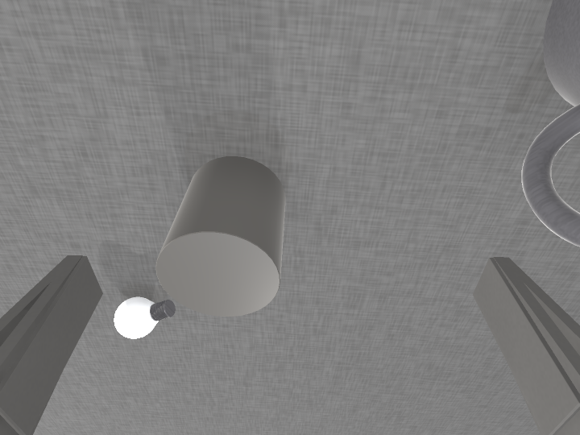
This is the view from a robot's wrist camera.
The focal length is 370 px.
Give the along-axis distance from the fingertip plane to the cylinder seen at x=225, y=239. roughly 5.1 cm
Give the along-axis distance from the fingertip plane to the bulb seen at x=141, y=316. roughly 9.5 cm
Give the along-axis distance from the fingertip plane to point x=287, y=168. roughly 11.0 cm
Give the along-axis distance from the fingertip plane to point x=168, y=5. roughly 11.0 cm
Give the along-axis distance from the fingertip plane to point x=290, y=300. roughly 11.3 cm
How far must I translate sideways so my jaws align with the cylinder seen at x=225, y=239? left by 2.5 cm
